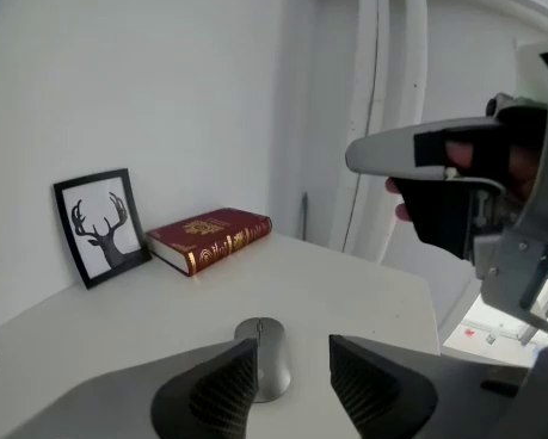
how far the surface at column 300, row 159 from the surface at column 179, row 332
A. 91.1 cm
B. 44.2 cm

A. 91.1 cm

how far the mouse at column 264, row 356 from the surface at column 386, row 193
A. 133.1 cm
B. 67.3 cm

B. 67.3 cm

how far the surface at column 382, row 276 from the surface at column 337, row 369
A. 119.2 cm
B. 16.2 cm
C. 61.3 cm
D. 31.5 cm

D. 31.5 cm

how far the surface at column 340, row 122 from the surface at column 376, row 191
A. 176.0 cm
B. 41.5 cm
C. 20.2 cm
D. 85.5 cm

B. 41.5 cm

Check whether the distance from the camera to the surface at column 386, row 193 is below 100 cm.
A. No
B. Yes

B. Yes

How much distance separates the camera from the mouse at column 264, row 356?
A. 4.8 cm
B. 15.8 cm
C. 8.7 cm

B. 15.8 cm

